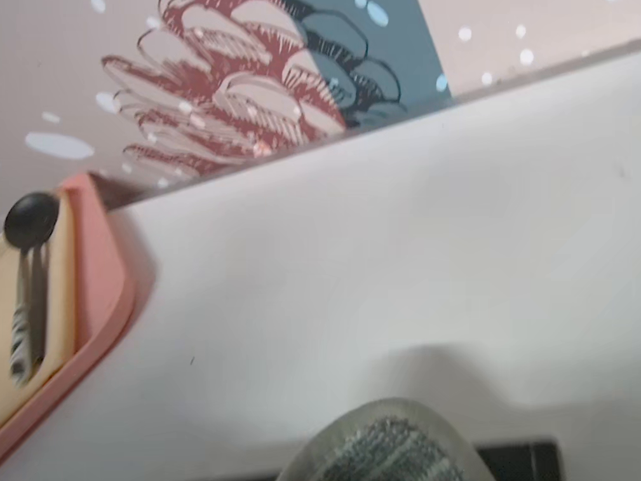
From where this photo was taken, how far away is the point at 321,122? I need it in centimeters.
I'd estimate 35.5 cm.
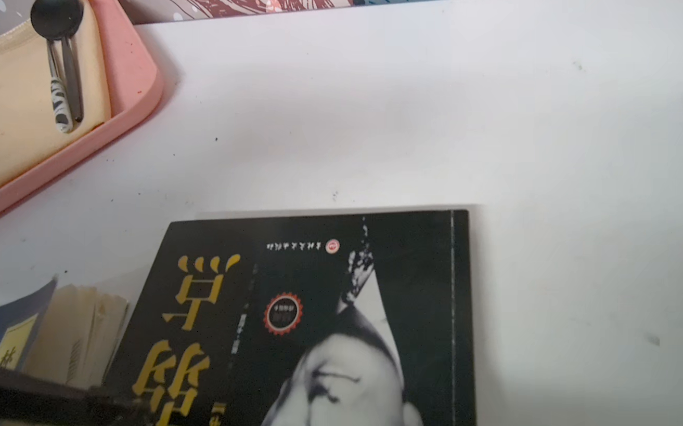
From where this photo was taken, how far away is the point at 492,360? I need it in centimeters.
I'd estimate 11.9 cm.
